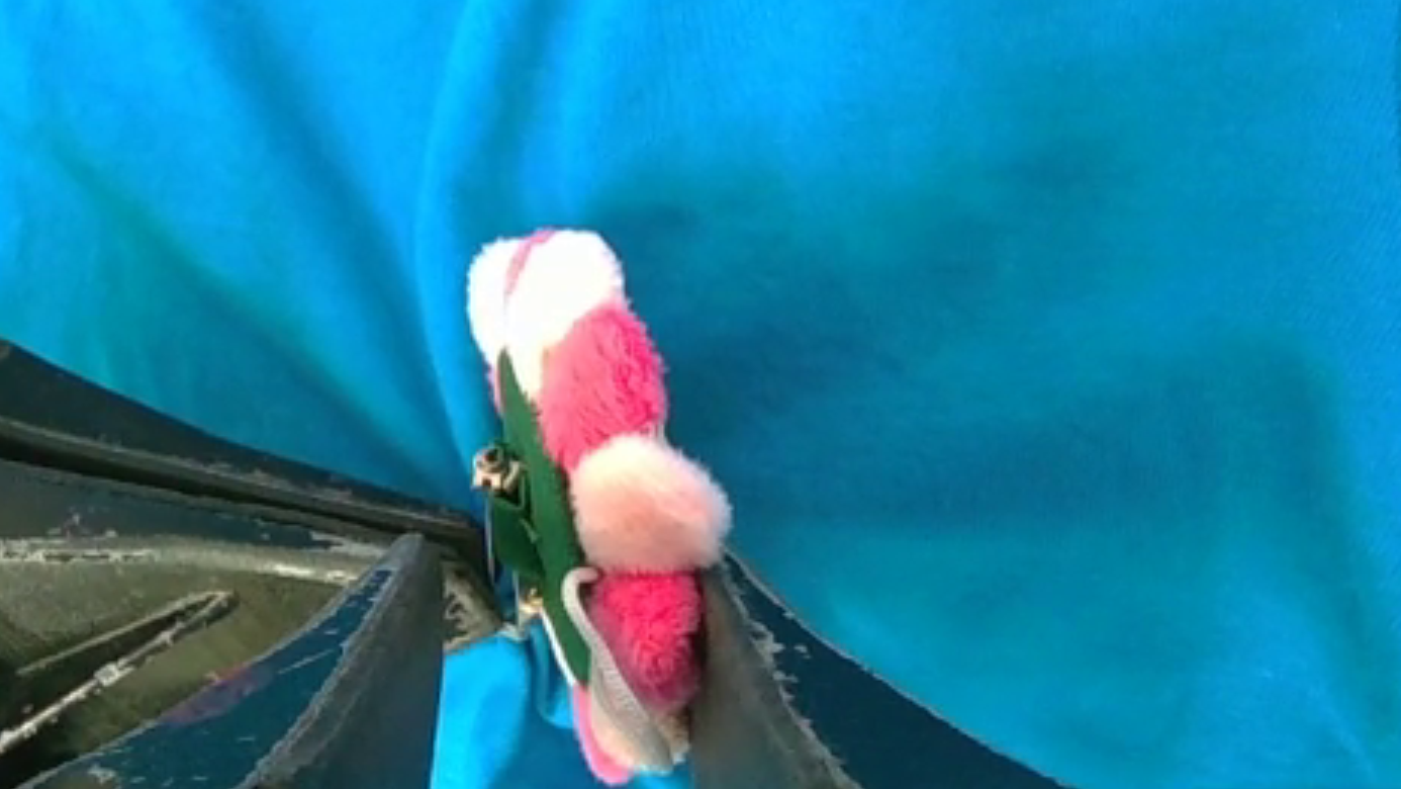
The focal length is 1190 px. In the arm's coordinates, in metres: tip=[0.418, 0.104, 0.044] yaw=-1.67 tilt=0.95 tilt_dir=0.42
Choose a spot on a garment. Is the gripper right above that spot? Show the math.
Garment: at (1032, 62)
Spot straight below the gripper: (661, 528)
Gap right in the image ≈ 0.049 m
Gap up in the image ≈ 0.060 m
Image right, in the arm's axes = (cos(yaw), sin(yaw)) = (cos(-1.67), sin(-1.67)) = (-0.099, -0.995)
Image up, in the arm's axes = (-sin(yaw), cos(yaw)) = (0.995, -0.099)
Move = gap right × image right + gap up × image up = 0.049 × (-0.099, -0.995) + 0.060 × (0.995, -0.099) = (0.055, -0.055) m
Goal = tip + move = (0.418, 0.104) + (0.055, -0.055) = (0.473, 0.049) m
Length of the move = √(0.055² + (-0.055)²) = 0.078 m
Lined up (within 0.02 m)? 0.078 ≥ 0.02, so no
